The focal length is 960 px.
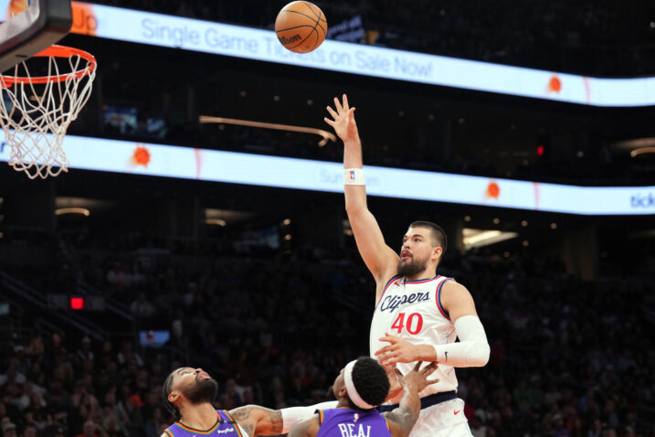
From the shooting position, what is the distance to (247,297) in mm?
19797

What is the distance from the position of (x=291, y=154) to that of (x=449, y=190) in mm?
4983

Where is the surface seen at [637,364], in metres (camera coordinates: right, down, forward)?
(7.17, 3.37, 22.22)

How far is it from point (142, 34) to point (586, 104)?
13.9 meters

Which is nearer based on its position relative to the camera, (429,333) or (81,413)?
(429,333)

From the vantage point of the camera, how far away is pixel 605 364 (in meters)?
21.5

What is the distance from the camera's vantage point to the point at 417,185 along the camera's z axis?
2627 centimetres

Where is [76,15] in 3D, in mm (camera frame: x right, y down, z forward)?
(-5592, -4504, 21359)

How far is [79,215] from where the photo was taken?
2842cm

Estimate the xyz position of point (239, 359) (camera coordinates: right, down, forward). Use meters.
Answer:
(-1.47, 2.36, 16.06)

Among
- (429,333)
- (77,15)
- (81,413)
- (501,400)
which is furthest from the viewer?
(77,15)

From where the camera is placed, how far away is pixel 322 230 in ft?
92.4

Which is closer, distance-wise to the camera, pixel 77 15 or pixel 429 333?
pixel 429 333

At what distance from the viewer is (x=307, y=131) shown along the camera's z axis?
31047 millimetres

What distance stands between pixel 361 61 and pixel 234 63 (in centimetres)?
356

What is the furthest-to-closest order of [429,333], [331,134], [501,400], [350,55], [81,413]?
[331,134] → [350,55] → [501,400] → [81,413] → [429,333]

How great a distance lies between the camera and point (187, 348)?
16.8 meters

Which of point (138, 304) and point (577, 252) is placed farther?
point (577, 252)

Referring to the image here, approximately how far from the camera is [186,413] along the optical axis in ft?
17.3

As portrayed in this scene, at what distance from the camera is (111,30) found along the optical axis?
71.7ft

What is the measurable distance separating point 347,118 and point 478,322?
1643 millimetres

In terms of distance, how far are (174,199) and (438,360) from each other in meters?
21.9

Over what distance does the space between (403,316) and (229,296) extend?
14.4 meters
